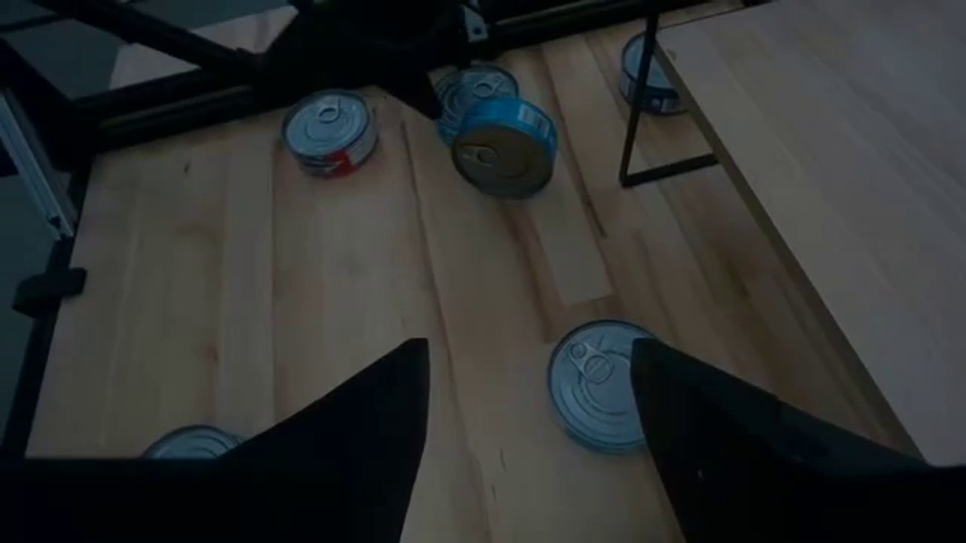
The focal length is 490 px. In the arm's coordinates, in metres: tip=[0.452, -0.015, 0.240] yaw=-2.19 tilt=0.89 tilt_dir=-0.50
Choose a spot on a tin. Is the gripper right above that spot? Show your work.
Tin: pixel (329, 134)
Where the gripper would land: (553, 489)
Gap right in the image ≈ -0.187 m
Gap up in the image ≈ 0.300 m
Image right, in the arm's axes = (cos(yaw), sin(yaw)) = (cos(-2.19), sin(-2.19)) = (-0.580, -0.814)
Image up, in the arm's axes = (-sin(yaw), cos(yaw)) = (0.814, -0.580)
Move = gap right × image right + gap up × image up = -0.187 × (-0.580, -0.814) + 0.300 × (0.814, -0.580) = (0.353, -0.022) m
Target = tip + move = (0.452, -0.015) + (0.353, -0.022) = (0.805, -0.037) m
Length of the move = √(0.353² + (-0.022)²) = 0.354 m
Lined up (within 0.02 m)? 0.354 ≥ 0.02, so no
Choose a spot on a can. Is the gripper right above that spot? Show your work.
Can: pixel (504, 142)
Where the gripper would land: (553, 489)
Gap right in the image ≈ -0.020 m
Gap up in the image ≈ 0.235 m
Image right, in the arm's axes = (cos(yaw), sin(yaw)) = (cos(-2.19), sin(-2.19)) = (-0.580, -0.814)
Image up, in the arm's axes = (-sin(yaw), cos(yaw)) = (0.814, -0.580)
Move = gap right × image right + gap up × image up = -0.020 × (-0.580, -0.814) + 0.235 × (0.814, -0.580) = (0.203, -0.120) m
Target = tip + move = (0.452, -0.015) + (0.203, -0.120) = (0.655, -0.135) m
Length of the move = √(0.203² + (-0.120)²) = 0.236 m
Lined up (within 0.02 m)? 0.236 ≥ 0.02, so no
